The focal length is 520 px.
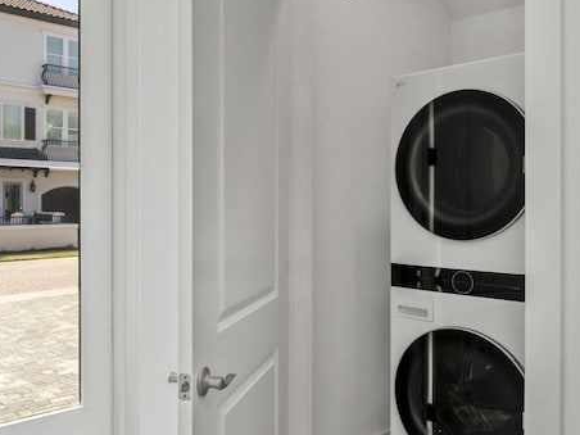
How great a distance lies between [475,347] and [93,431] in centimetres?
123

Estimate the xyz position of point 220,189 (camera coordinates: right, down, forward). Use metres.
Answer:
(-0.16, -0.06, 1.16)

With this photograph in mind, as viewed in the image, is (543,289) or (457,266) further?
(457,266)

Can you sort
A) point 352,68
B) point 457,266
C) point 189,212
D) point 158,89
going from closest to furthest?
point 189,212, point 158,89, point 457,266, point 352,68

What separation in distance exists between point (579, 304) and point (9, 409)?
1257mm

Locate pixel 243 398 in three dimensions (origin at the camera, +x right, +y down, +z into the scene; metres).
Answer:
(-0.12, 0.45, 1.31)

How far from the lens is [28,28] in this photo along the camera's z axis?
4.10 ft

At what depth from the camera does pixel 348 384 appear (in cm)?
226

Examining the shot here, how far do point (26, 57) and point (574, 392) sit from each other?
1409mm

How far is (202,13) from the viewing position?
1.05 m

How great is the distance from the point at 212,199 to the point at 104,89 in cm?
50

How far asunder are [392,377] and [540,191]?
1219 millimetres

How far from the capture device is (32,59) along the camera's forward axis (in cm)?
126

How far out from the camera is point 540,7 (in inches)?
40.6

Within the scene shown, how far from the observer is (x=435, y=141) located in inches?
74.8

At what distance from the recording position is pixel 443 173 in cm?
188

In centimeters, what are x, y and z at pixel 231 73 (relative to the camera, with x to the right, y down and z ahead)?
(-14, -34, 121)

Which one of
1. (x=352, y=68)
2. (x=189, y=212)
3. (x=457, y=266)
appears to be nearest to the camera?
(x=189, y=212)

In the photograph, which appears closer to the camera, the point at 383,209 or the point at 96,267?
the point at 96,267

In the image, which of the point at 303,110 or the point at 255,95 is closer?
the point at 255,95

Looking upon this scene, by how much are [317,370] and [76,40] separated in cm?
148

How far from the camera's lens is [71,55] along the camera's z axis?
1.31m

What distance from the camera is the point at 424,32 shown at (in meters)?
2.70
